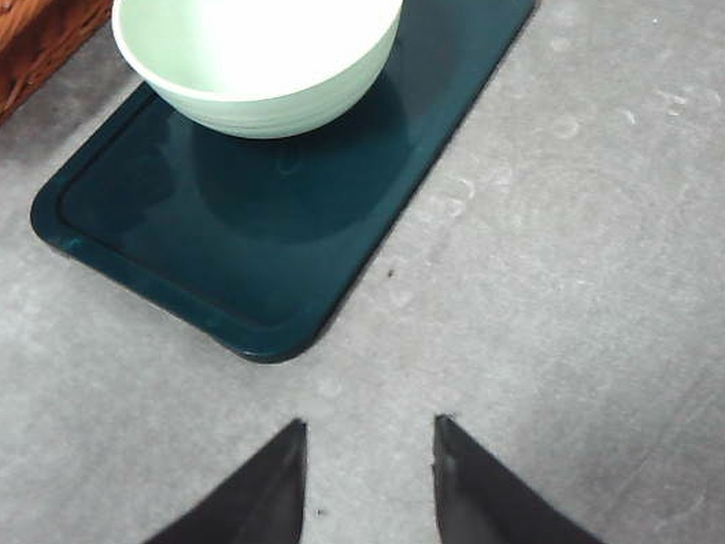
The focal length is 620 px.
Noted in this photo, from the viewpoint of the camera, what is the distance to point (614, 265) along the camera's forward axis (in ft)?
0.899

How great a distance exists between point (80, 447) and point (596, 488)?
0.207m

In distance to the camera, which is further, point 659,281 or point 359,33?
point 359,33

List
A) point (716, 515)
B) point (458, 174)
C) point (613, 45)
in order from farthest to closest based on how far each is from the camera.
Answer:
point (613, 45), point (458, 174), point (716, 515)

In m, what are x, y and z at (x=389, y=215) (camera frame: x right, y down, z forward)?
(0.013, -0.026, 0.289)

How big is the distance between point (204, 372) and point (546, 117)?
8.16 inches

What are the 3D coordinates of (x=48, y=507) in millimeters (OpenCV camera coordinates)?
(-125, 94, 247)

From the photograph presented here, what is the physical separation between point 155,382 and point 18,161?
0.157m

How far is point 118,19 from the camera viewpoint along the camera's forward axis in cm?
28.1

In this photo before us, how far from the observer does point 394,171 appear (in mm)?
304

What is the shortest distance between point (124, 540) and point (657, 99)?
31.5 cm

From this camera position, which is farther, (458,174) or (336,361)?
(458,174)

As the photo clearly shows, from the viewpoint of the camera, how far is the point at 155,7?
0.999 ft

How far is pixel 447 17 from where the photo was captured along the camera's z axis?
1.150 ft

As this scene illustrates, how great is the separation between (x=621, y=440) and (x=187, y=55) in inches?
10.56

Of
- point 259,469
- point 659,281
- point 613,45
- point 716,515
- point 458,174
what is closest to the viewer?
point 259,469

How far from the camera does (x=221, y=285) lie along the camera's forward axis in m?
0.282

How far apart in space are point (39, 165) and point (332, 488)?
231 millimetres

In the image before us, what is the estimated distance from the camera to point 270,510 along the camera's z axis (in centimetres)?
9.0

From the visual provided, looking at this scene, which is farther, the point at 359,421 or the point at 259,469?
the point at 359,421

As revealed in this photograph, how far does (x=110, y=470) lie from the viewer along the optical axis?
25.2 centimetres

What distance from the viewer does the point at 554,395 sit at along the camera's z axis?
25.0 centimetres

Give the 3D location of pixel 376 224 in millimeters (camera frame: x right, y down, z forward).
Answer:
(6, -22, 287)
